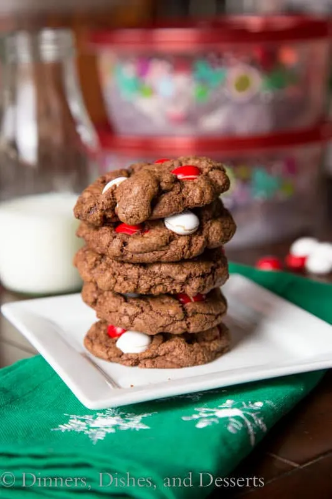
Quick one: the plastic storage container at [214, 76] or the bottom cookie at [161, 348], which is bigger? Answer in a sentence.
Comparing the plastic storage container at [214, 76] with the bottom cookie at [161, 348] by longest dimension, the larger is the plastic storage container.
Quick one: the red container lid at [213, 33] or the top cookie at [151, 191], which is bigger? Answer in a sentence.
Comparing the red container lid at [213, 33] with the top cookie at [151, 191] by longest dimension, the larger is the red container lid.
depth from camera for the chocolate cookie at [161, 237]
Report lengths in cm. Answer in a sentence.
Relative to the camera, the chocolate cookie at [161, 237] sits at a depth of 52.9 cm.
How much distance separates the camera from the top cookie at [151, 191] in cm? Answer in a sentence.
Seen from the camera, the top cookie at [151, 191] lies at a depth of 52.4 cm.
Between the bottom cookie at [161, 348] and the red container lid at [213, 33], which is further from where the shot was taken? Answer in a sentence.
Of the red container lid at [213, 33] and the bottom cookie at [161, 348], the one with the larger depth is the red container lid.
